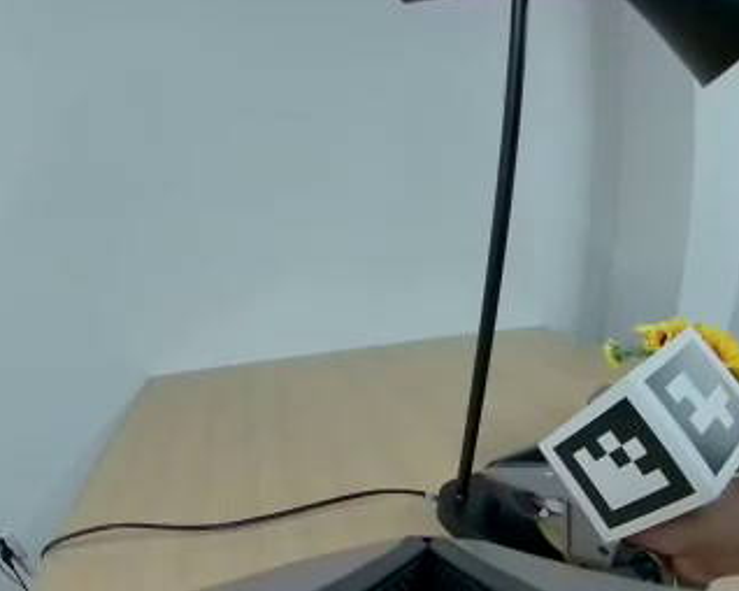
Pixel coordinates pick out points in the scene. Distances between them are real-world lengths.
How far apart, point to point, are the spot at pixel <517, 257> and the spot at pixel <572, 312>?
Answer:
291 mm
In the actual world, the spot at pixel <122, 289> is how far from the spot at pixel <661, 268>?
Answer:
1306 mm
Tell me how far it is between the spot at pixel <105, 354> and the spot at pixel <280, 322>.
Answer:
358 mm
camera to the spot at pixel <517, 257> distance pls
Answer:
860 mm
